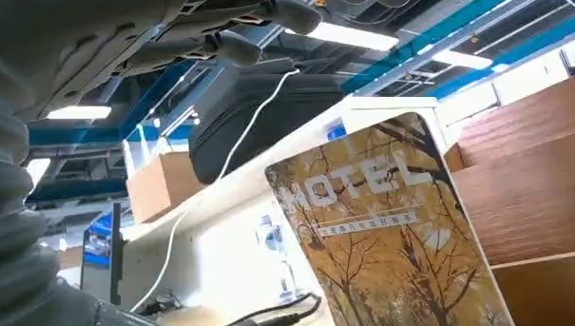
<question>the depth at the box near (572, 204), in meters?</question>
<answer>0.146 meters</answer>
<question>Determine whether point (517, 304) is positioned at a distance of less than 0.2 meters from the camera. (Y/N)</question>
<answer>Y</answer>
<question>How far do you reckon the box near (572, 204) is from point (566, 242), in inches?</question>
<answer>0.6 inches</answer>
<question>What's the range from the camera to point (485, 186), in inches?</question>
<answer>6.8 inches</answer>
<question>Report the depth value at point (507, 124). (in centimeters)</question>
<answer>21.2 centimeters</answer>
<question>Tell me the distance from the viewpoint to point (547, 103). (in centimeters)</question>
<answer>19.6 centimeters</answer>
